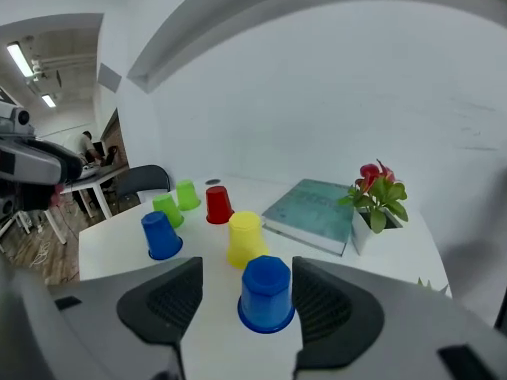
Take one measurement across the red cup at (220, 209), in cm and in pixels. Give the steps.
Actual size ≈ 8.7 cm
Endpoints: (220, 186), (220, 223)
Apparent size = 223 - 186 = 37 px
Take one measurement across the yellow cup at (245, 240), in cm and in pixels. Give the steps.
Actual size ≈ 5.2 cm
Endpoints: (230, 240), (263, 240)
Apparent size = 263 - 230 = 33 px
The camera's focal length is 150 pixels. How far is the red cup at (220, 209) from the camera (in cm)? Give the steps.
Distance from the camera = focal length × actual size / apparent size = 150 × 8.7 / 37 = 35.3 cm
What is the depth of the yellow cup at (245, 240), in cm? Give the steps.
Distance from the camera = focal length × actual size / apparent size = 150 × 5.2 / 33 = 23.6 cm
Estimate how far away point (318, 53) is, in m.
0.31
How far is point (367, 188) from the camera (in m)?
0.19
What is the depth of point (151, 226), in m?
0.23
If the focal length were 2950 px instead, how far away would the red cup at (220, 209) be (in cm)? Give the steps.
Distance from the camera = focal length × actual size / apparent size = 2950 × 8.7 / 37 = 693.6 cm
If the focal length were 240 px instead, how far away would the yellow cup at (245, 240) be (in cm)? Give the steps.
Distance from the camera = focal length × actual size / apparent size = 240 × 5.2 / 33 = 37.8 cm
